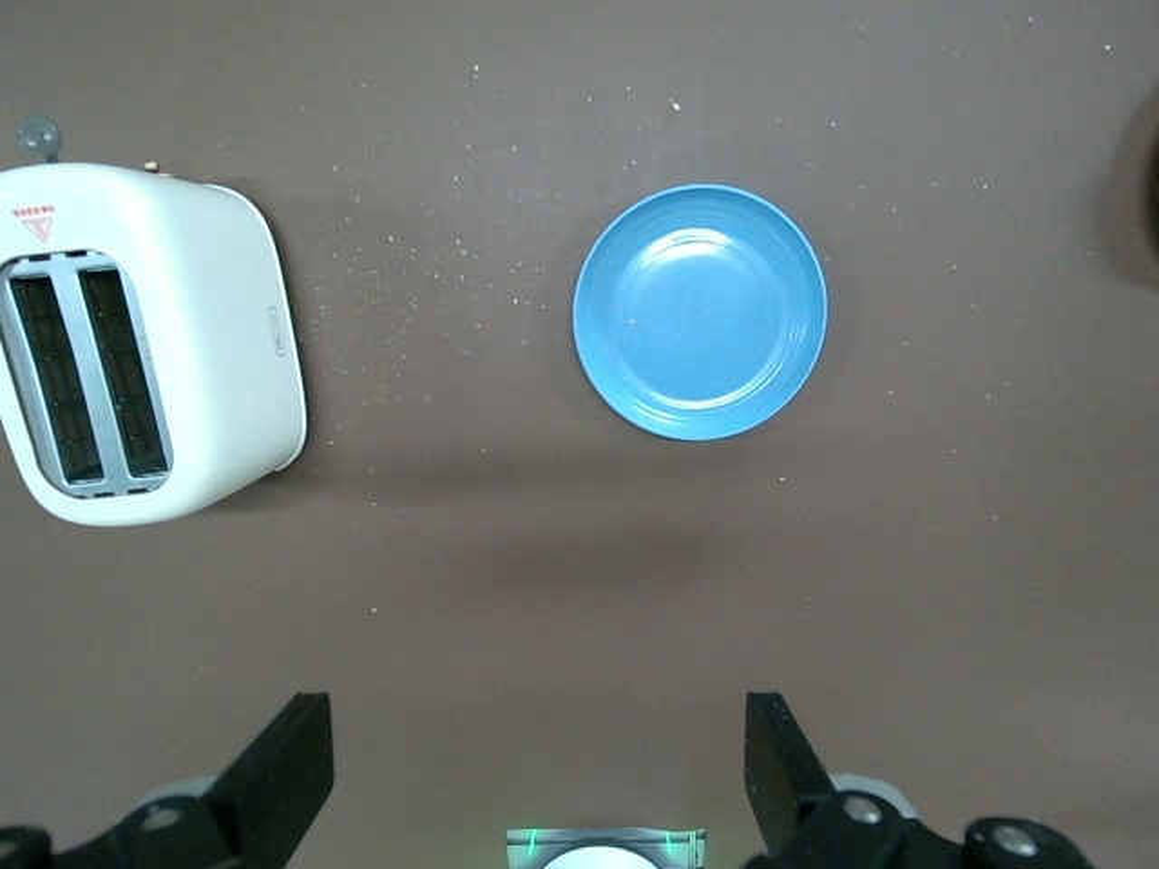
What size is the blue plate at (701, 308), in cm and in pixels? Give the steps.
Actual size ≈ 19.6 cm
Opposite edges: (700, 185), (700, 439)
Size in pixels = 439 − 185 = 254 px
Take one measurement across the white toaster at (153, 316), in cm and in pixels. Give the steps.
Actual size ≈ 21.5 cm
Opposite edges: (153, 174), (153, 520)
Size in pixels = 520 − 174 = 346 px
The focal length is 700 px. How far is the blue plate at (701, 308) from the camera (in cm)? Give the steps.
Depth = focal length × actual size ÷ size in pixels = 700 × 19.6 ÷ 254 = 54.0 cm
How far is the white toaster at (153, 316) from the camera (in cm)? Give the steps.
Depth = focal length × actual size ÷ size in pixels = 700 × 21.5 ÷ 346 = 43.5 cm
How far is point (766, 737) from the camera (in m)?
0.13
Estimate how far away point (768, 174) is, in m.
0.55
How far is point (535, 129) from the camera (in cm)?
54.0
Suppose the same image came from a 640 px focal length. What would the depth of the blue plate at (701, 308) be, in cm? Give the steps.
Depth = focal length × actual size ÷ size in pixels = 640 × 19.6 ÷ 254 = 49.4 cm
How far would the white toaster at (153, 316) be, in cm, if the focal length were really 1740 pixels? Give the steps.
Depth = focal length × actual size ÷ size in pixels = 1740 × 21.5 ÷ 346 = 108.1 cm
